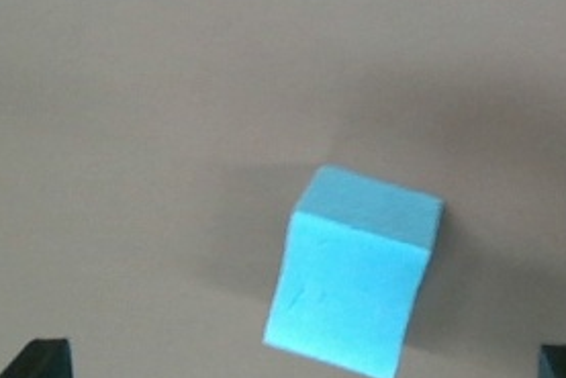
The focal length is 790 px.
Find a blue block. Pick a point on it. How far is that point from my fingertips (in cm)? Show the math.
Where the fingertips would meet: pixel (312, 362), depth ≈ 16.4 cm
Blue block: pixel (362, 233), depth ≈ 32.0 cm
Ahead = object depth - fingertip depth = 32.0 - 16.4 = 15.6 cm
Right of the fingertips ≈ 1.0 cm
Down from the fingertips ≈ 0.5 cm
Total distance = sqrt(ahead^2 + right^2 + down^2) = sqrt(15.6^2 + 1.0^2 + 0.5^2) = 15.6 cm
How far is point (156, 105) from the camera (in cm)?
38.8
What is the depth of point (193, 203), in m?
0.396
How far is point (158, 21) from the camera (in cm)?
37.8
